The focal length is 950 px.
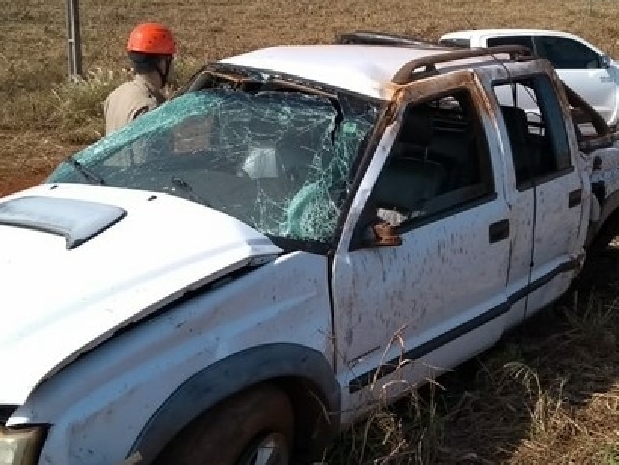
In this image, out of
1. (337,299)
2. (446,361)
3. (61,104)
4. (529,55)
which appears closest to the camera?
(337,299)

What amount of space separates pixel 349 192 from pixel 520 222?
1251 mm

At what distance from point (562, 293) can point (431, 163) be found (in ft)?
4.84

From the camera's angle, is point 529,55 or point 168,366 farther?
point 529,55

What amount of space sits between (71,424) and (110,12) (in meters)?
29.4

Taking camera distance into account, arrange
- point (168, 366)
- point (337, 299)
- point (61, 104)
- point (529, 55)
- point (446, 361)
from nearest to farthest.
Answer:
1. point (168, 366)
2. point (337, 299)
3. point (446, 361)
4. point (529, 55)
5. point (61, 104)

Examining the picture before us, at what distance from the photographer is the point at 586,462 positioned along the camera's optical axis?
401 centimetres

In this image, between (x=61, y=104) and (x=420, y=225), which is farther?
(x=61, y=104)

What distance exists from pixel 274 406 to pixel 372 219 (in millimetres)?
890

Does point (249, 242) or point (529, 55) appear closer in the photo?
point (249, 242)

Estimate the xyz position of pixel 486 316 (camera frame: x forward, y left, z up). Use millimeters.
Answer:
(4512, -852, -402)

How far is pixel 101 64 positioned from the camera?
1781 centimetres

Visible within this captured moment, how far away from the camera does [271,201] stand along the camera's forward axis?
3780 mm

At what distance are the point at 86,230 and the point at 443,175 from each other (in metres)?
1.71

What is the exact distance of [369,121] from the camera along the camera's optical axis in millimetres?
4027

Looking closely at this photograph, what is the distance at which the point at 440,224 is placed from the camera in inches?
162

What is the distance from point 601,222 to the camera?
588cm

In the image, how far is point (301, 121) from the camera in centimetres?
413

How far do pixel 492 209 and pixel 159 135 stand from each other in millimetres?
1571

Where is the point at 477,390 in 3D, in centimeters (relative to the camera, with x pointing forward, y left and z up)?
(478, -86, -81)

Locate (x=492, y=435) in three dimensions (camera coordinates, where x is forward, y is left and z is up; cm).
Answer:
(432, -85, -94)

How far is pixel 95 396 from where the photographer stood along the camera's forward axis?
9.31 feet

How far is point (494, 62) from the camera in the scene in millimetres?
4924
